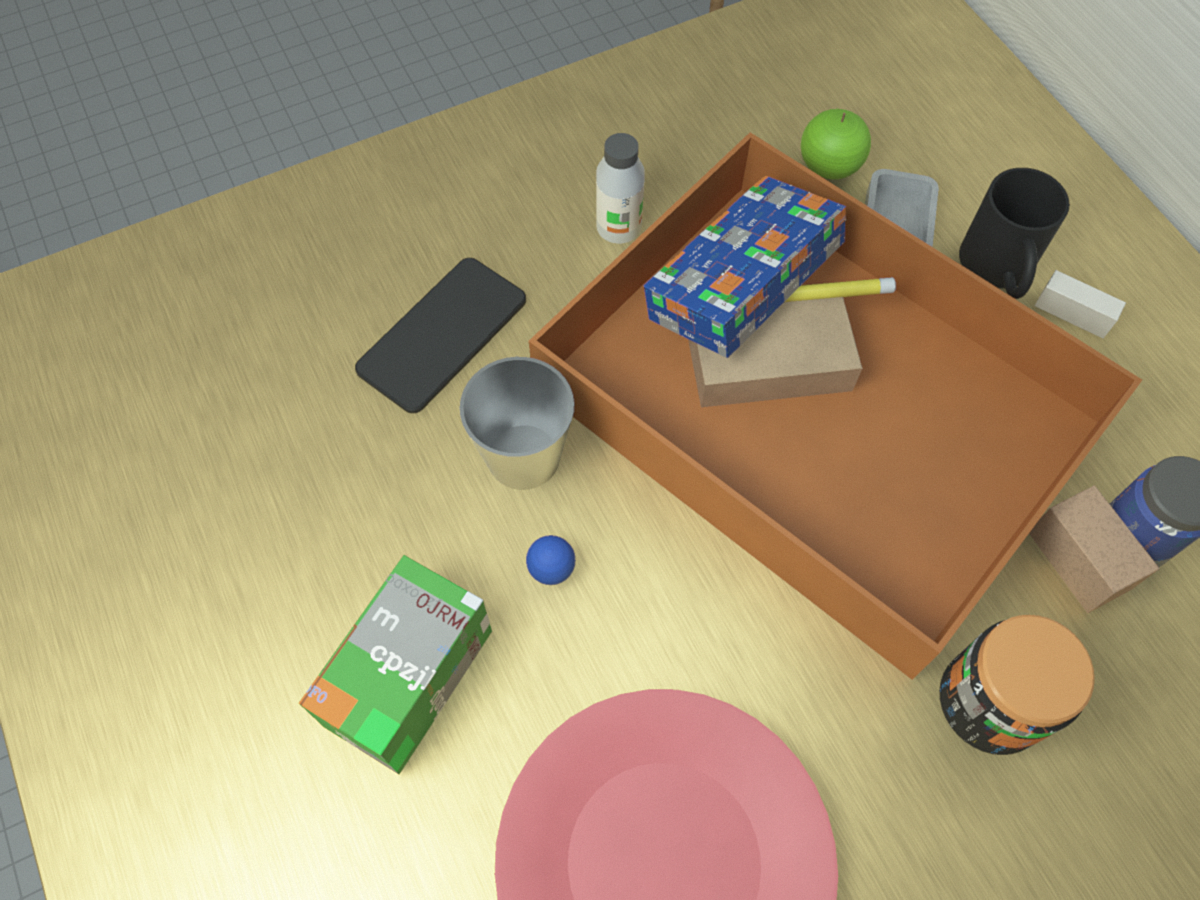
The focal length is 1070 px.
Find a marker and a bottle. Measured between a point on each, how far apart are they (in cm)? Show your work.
Marker: at (843, 289), depth ≈ 92.8 cm
Bottle: at (620, 189), depth ≈ 95.3 cm
Offset in the image plane ≈ 21.3 cm
Depth offset = 95.3 − 92.8 = 2.5 cm
Distance = √(offset in the image plane² + depth offset²) = √(21.3² + 2.5²) = 21.4 cm
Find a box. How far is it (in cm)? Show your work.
Position in the image: (745, 265)
Edges: (710, 225), (785, 300)
Apparent span = √((785 − 710)² + (300 − 225)²) = 106 px
Real span ≈ 9.4 cm
Depth = focal length × real span / apparent span = 1070 × 9.4 / 106 = 94.9 cm
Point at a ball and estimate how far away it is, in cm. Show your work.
Position in the image: (550, 560)
Edges: (526, 560), (575, 560)
Apparent span = 575 − 526 = 49 px
Real span ≈ 3.8 cm
Depth = focal length × real span / apparent span = 1070 × 3.8 / 49 = 83.0 cm
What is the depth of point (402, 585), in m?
0.785
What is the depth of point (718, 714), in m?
0.803
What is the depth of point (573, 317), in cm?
91.6
